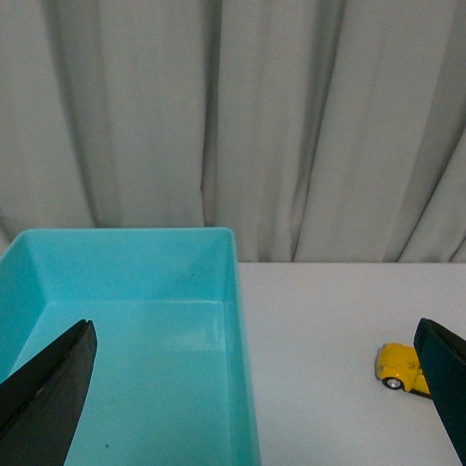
For a straight-on approach to the turquoise bin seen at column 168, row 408, shift the end effector 5.0 centimeters to the left and 24.9 centimeters down.
The fingertips would come level with the turquoise bin after a forward move of 16.2 centimeters.
